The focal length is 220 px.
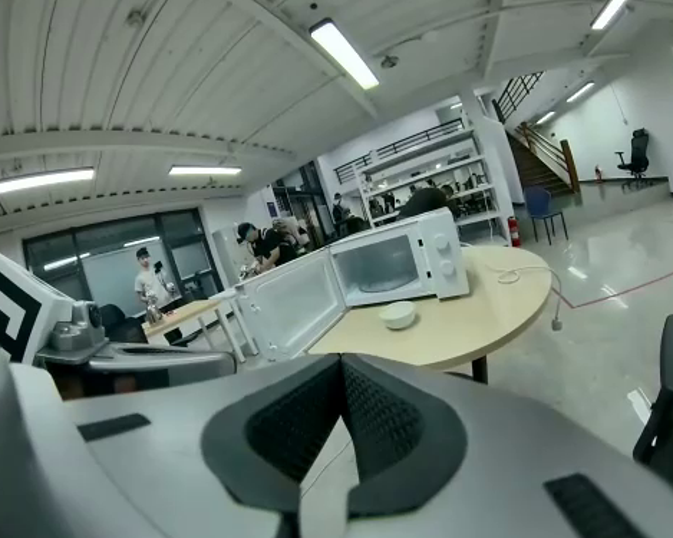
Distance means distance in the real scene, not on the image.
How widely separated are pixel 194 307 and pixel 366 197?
2.87m

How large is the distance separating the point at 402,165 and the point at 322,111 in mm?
1631

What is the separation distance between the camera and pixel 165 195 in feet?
11.81

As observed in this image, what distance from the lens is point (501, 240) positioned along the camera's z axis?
283.8 centimetres

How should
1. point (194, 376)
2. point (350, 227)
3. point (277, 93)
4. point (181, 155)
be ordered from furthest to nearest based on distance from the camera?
point (181, 155), point (277, 93), point (350, 227), point (194, 376)

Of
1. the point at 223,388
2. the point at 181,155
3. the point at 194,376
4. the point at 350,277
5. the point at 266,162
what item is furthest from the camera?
the point at 266,162

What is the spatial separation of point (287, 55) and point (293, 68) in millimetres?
224

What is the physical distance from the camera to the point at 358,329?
2.185 ft

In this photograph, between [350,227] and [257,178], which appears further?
[257,178]

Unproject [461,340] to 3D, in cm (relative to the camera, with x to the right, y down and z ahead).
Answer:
(27.2, 16.3, 43.3)

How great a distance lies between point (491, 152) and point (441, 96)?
1250 millimetres

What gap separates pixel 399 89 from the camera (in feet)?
8.87

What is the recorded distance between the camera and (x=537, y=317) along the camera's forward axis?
40.0 centimetres

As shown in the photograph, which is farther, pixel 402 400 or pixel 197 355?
pixel 197 355

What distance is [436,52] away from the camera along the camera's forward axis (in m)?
1.87

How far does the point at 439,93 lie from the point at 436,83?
19.0 cm

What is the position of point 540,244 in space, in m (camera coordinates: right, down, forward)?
(2.857, -0.273, 2.355)

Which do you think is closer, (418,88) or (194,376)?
(194,376)

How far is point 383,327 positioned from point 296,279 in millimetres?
296

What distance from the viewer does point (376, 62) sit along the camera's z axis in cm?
181.0

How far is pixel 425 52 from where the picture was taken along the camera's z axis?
6.109ft

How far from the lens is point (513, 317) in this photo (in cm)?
41.8

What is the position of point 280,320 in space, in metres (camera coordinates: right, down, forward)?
(-0.152, 0.142, 0.582)
